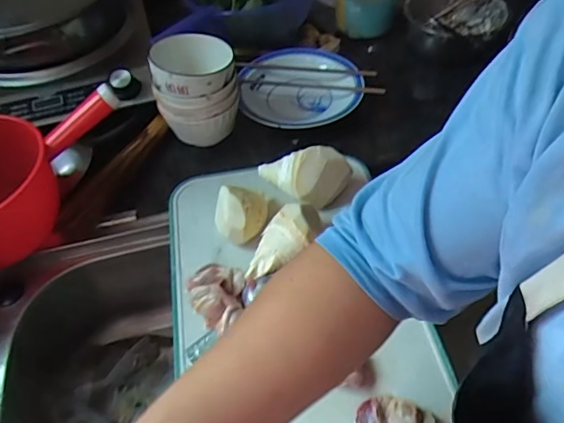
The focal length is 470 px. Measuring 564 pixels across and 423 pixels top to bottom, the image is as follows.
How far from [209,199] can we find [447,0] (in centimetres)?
59.8

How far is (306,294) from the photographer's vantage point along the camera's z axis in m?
0.30

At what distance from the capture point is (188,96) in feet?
2.01

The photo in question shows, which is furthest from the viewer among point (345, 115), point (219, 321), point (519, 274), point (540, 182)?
point (345, 115)

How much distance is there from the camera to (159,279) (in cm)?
69.4

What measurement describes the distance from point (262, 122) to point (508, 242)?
1.591 feet

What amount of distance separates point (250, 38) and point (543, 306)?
0.73 m

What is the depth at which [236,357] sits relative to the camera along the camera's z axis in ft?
0.92

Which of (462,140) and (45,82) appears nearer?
(462,140)

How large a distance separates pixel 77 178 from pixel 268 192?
29.4 centimetres

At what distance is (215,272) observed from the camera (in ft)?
1.77

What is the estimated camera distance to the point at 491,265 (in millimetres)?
272

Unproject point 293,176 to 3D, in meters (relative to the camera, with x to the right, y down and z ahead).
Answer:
(0.014, -0.043, 0.581)

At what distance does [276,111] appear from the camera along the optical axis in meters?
0.73

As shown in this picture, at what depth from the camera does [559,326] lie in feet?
0.69

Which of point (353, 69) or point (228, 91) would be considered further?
point (353, 69)

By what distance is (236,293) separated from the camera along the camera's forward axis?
0.52 metres

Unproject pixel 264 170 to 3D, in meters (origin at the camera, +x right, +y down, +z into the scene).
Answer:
(-0.023, -0.056, 0.628)

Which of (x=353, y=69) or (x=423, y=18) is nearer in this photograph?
(x=353, y=69)

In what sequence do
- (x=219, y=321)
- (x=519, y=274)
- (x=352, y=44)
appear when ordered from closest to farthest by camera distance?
(x=519, y=274) < (x=219, y=321) < (x=352, y=44)

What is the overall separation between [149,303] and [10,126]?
308 mm

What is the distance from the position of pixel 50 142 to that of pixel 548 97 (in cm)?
54.7

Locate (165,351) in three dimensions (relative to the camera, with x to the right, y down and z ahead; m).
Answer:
(-0.170, 0.204, 0.682)
